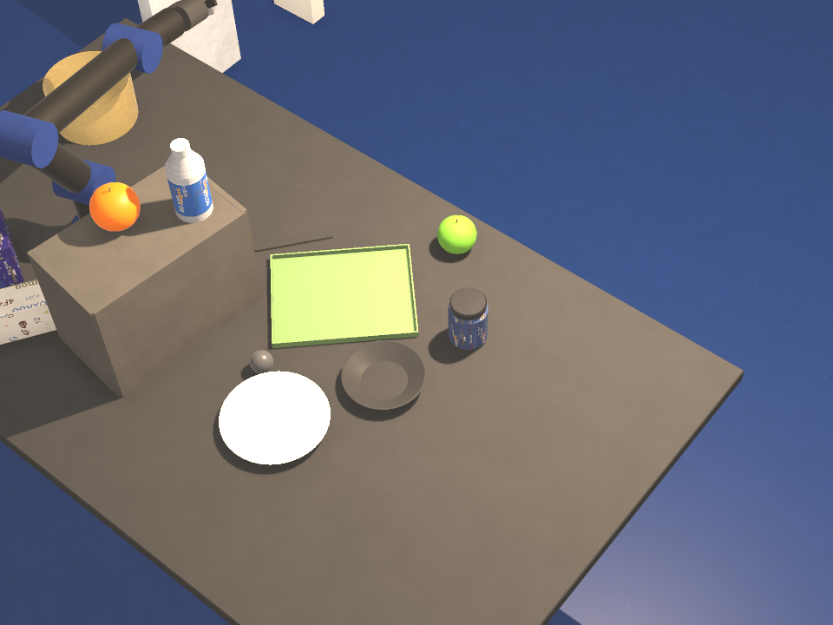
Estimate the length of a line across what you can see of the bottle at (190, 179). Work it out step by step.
Actual size ≈ 6.0 cm
Edges: (168, 184), (205, 176)
Apparent size = √((205 − 168)² + (184 − 176)²) = 38 px
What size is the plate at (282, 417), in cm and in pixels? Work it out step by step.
Actual size ≈ 18.3 cm
Edges: (219, 417), (330, 417)
Apparent size = 330 − 219 = 111 px
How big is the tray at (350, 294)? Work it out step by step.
Actual size ≈ 25.2 cm
Edges: (271, 301), (413, 290)
Apparent size = √((413 − 271)² + (301 − 290)²) = 142 px
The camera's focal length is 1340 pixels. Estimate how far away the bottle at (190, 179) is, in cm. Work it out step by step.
Depth = focal length × actual size ÷ apparent size = 1340 × 6.0 ÷ 38 = 211.6 cm
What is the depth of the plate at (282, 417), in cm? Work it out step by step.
Depth = focal length × actual size ÷ apparent size = 1340 × 18.3 ÷ 111 = 220.9 cm
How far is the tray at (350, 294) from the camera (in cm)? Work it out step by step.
Depth = focal length × actual size ÷ apparent size = 1340 × 25.2 ÷ 142 = 237.8 cm
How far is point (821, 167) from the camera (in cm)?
372.0
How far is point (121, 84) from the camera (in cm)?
270.9
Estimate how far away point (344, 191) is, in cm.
254.0
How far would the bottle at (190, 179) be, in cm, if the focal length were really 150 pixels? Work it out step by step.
Depth = focal length × actual size ÷ apparent size = 150 × 6.0 ÷ 38 = 23.7 cm
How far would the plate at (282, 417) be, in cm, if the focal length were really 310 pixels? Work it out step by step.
Depth = focal length × actual size ÷ apparent size = 310 × 18.3 ÷ 111 = 51.1 cm
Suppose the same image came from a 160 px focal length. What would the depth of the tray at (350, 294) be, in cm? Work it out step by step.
Depth = focal length × actual size ÷ apparent size = 160 × 25.2 ÷ 142 = 28.4 cm
